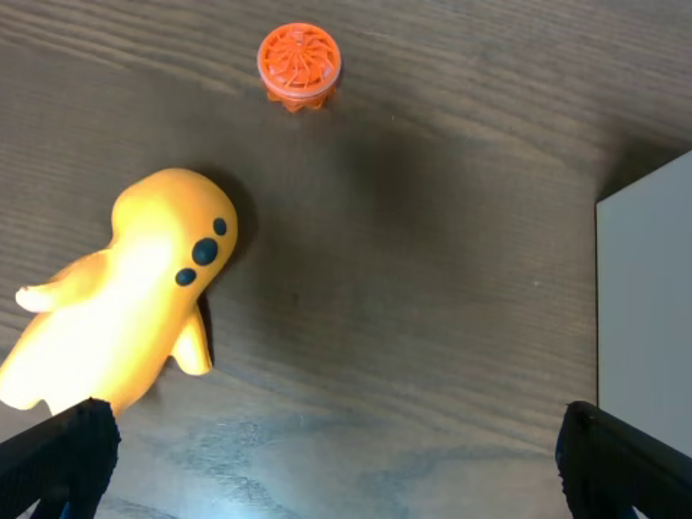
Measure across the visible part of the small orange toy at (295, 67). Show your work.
True size ~ 5.0 cm
Endpoints: (258, 67), (340, 67)
Size in the image = 340 - 258 = 82 px
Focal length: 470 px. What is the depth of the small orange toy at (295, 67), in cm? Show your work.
Distance from the camera = focal length * true size / size in the image = 470 * 5.0 / 82 = 28.7 cm
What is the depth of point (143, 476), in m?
0.251
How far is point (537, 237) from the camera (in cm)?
29.7
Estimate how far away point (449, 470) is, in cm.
26.2
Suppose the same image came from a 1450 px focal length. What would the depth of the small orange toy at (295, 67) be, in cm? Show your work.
Distance from the camera = focal length * true size / size in the image = 1450 * 5.0 / 82 = 88.4 cm
